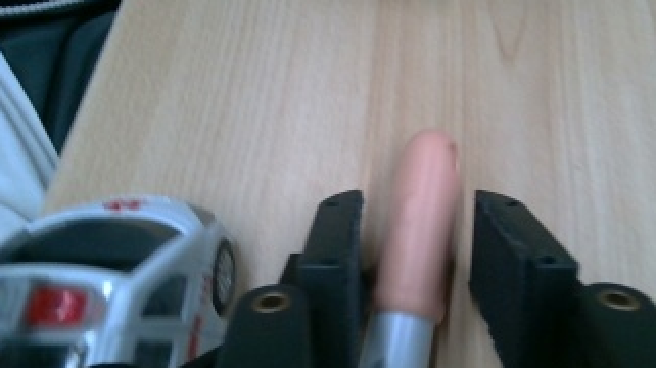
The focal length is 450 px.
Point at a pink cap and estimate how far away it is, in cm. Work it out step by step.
Pixel: (407, 293)
Opposite edges: (389, 220), (452, 228)
Span in the image = √((452 - 389)² + (228 - 220)²) = 64 px
Real span ≈ 1.3 cm
Depth = focal length × real span / span in the image = 450 × 1.3 / 64 = 9.1 cm
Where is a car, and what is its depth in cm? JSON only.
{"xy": [105, 287], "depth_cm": 6.9}
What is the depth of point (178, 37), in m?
0.136
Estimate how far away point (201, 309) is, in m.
0.087
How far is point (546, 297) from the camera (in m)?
0.068
